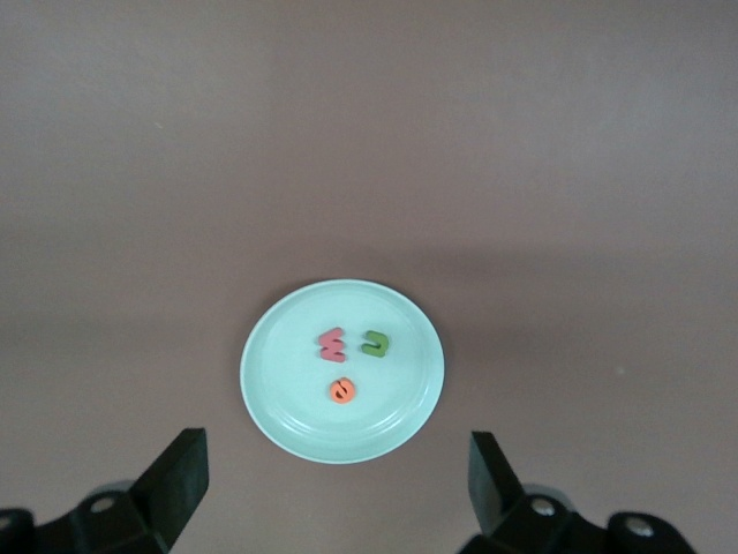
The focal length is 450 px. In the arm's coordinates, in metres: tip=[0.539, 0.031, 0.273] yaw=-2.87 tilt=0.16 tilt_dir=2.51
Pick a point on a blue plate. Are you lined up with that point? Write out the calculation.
Blue plate: pixel (291, 369)
Spot straight below the gripper: (328, 273)
Error right in the image ~ -0.041 m
Error up in the image ~ -0.096 m
Image right, in the arm's axes = (cos(yaw), sin(yaw)) = (cos(-2.87), sin(-2.87)) = (-0.963, -0.268)
Image up, in the arm's axes = (-sin(yaw), cos(yaw)) = (0.268, -0.963)
Move = error right * image right + error up * image up = -0.041 * (-0.963, -0.268) + (-0.096) * (0.268, -0.963) = (0.014, 0.103) m
New position = tip + move = (0.539, 0.031) + (0.014, 0.103) = (0.553, 0.134) m
Length of the move = sqrt(0.014**2 + 0.103**2) = 0.104 m
Lined up (within 0.02 m)? 0.104 >= 0.02, so no
